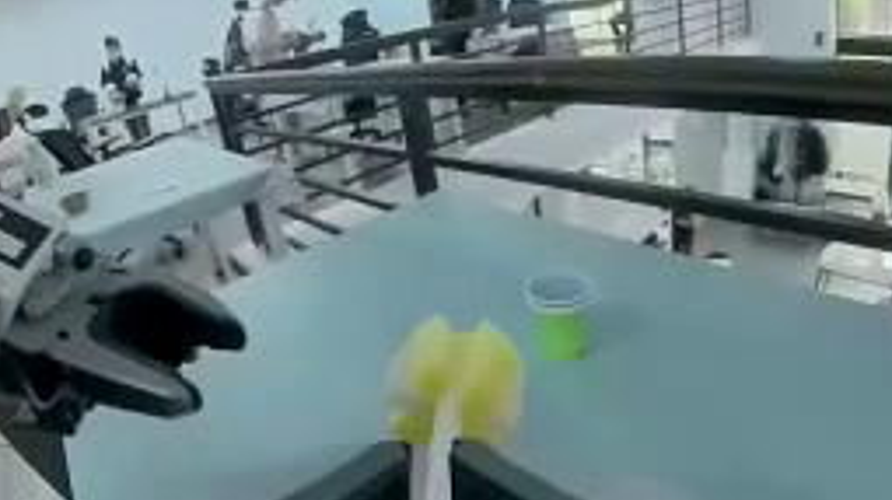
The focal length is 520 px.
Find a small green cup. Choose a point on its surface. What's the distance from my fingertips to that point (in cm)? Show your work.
Where the fingertips would meet: at (396, 432), depth: about 10.7 cm
Small green cup: at (561, 295), depth: about 57.3 cm
Ahead = object depth - fingertip depth = 57.3 - 10.7 = 46.6 cm
Right of the fingertips: about 15.5 cm
Down from the fingertips: about 7.1 cm
Total distance = sqrt(ahead^2 + right^2 + down^2) = sqrt(46.6^2 + 15.5^2 + 7.1^2) = 49.6 cm
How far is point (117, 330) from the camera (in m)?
0.329
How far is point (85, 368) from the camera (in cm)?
25.9
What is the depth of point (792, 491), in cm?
34.9
